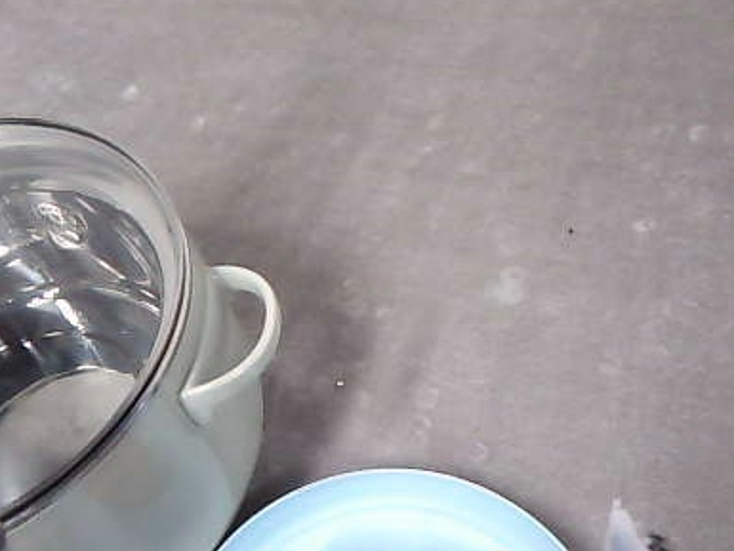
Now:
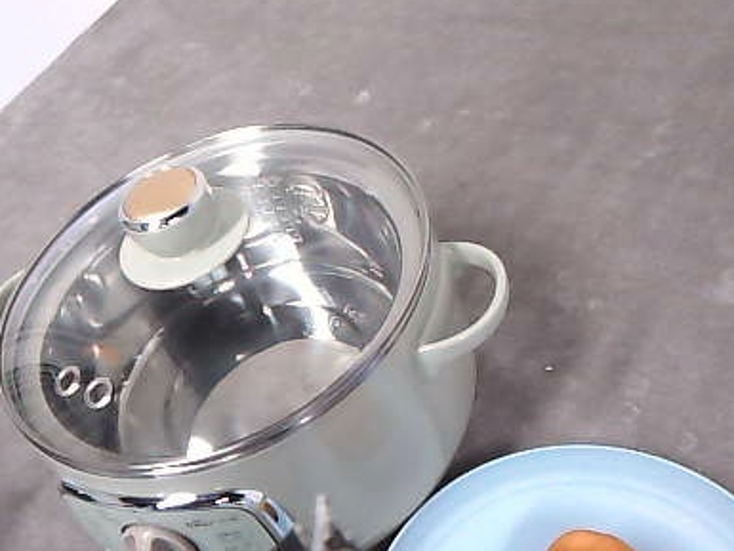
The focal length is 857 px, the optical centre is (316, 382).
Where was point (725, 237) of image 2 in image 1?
[502, 234]
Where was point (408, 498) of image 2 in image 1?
[199, 546]
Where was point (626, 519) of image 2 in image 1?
[424, 543]
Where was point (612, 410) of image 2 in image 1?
[405, 424]
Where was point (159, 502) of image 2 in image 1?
out of view
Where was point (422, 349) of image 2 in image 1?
[189, 393]
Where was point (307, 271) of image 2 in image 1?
[68, 296]
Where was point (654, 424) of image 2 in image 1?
[447, 436]
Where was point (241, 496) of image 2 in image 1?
out of view
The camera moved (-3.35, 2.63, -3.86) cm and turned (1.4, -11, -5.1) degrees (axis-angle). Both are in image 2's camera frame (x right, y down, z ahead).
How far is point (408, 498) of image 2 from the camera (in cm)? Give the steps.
Same point in image 1: (199, 546)
Lens distortion: small
Without the rotation = (199, 546) rotated by (-1.4, 11, 5.1) degrees = (349, 563)
Parallax in y = 563 - 498 = 65 px
Pixels from centre = 563 - 382 = 181 px
Depth = (focal length * move down - pixels from centre * move ahead) / parallax = (857 * 2.63 - 181 * (-3.86)) / 65 = (2253.91 - (-698.66)) / 65 = 2952.57 / 65 = 45.4 cm
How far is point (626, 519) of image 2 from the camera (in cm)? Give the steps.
Same point in image 1: (424, 543)
Lens distortion: small
Without the rotation = (424, 543) rotated by (-1.4, 11, 5.1) degrees = (582, 589)
Parallax in y = 589 - 519 = 70 px
Pixels from centre = 589 - 382 = 207 px
Depth = (focal length * move down - pixels from centre * move ahead) / parallax = (857 * 2.63 - 207 * (-3.86)) / 70 = (2253.91 - (-799.02)) / 70 = 3052.93 / 70 = 43.6 cm
